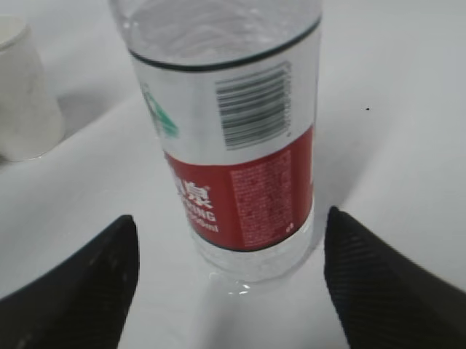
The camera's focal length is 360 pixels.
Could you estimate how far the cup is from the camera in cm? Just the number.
25.2

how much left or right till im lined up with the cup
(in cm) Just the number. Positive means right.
-13.7

